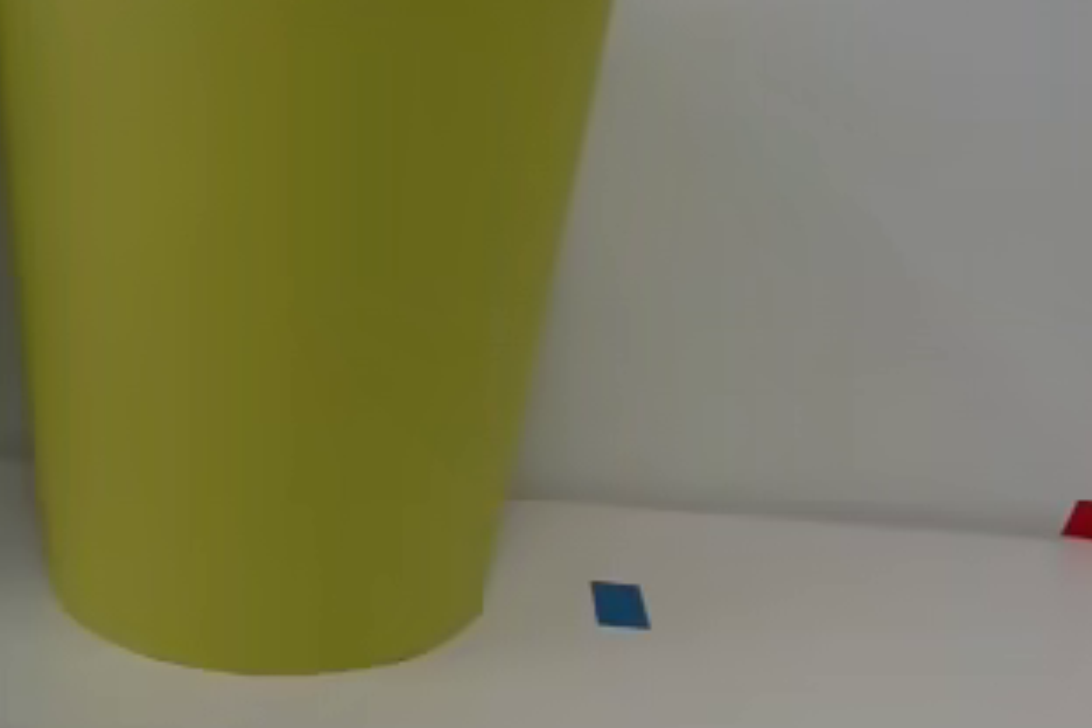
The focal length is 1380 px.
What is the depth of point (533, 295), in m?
0.44
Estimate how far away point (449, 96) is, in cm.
36.8
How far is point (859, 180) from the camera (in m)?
0.56
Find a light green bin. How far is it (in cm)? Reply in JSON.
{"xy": [285, 239], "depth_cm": 37.8}
